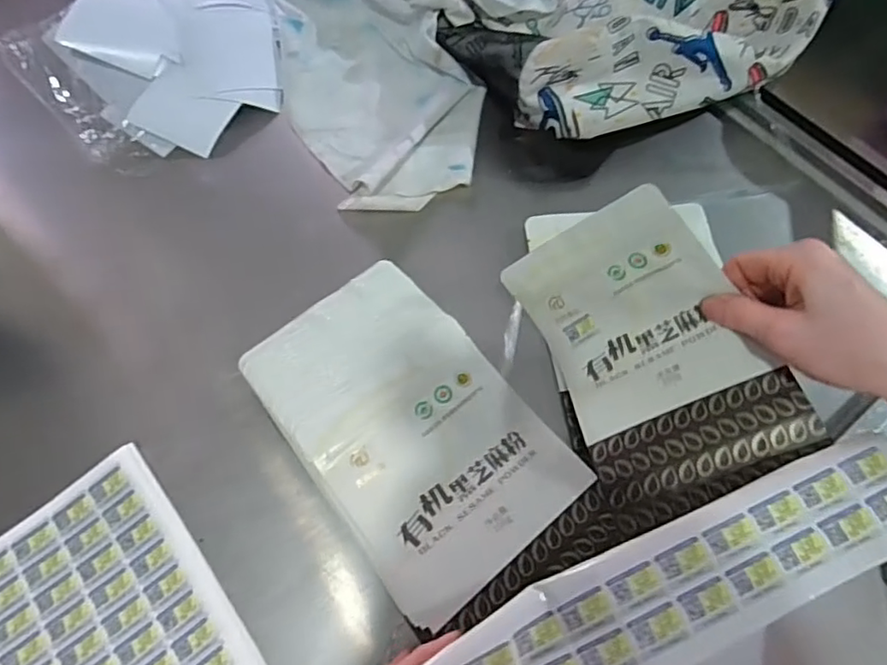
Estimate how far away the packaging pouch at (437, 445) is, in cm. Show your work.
Edges: (288, 322), (507, 565)
True size ≈ 22.3 cm
Apparent size = √((507 − 288)² + (565 − 322)²) = 327 px
Focal length ≈ 590 px
Depth = focal length × true size / apparent size = 590 × 22.3 / 327 = 40.2 cm
